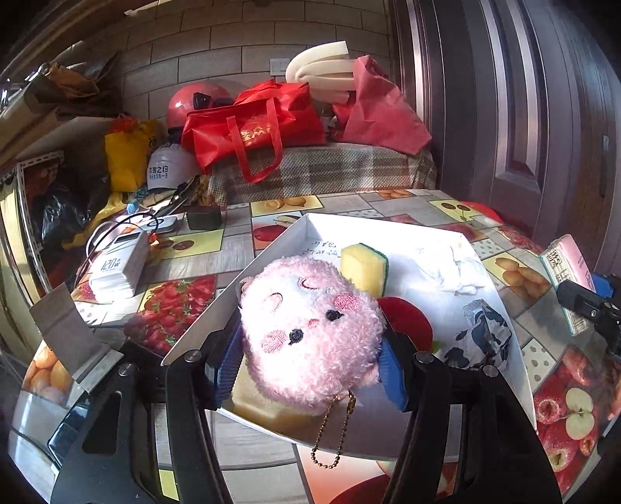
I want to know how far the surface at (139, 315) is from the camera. 22.6cm
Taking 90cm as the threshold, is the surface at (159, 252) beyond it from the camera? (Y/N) N
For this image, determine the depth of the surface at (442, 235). 30.2cm
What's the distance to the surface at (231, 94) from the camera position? 69.3cm
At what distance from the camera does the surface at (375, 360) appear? 8.8cm
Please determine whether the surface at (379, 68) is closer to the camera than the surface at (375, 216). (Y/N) N
